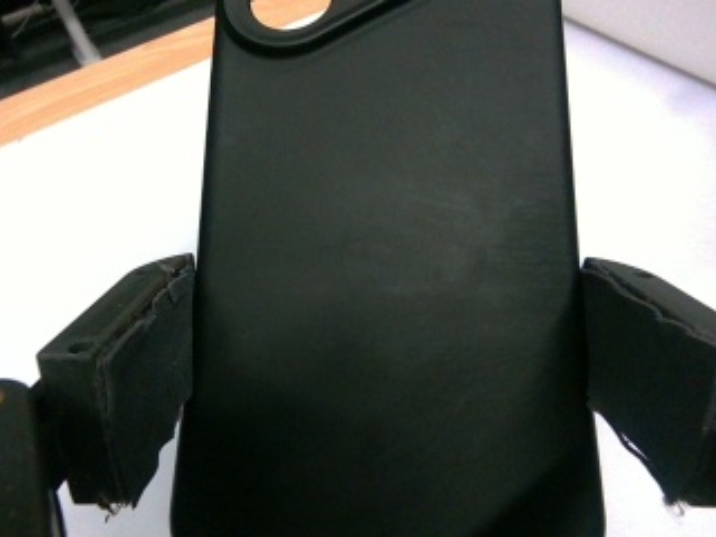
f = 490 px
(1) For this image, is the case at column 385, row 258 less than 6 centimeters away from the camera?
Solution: No
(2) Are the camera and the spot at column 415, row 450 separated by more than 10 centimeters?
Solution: No
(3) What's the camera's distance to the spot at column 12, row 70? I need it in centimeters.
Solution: Looks like 147.2 centimeters.
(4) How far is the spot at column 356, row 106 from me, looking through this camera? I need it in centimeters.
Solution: 8.7 centimeters from the camera.
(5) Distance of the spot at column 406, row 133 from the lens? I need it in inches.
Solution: Maybe 3.4 inches.
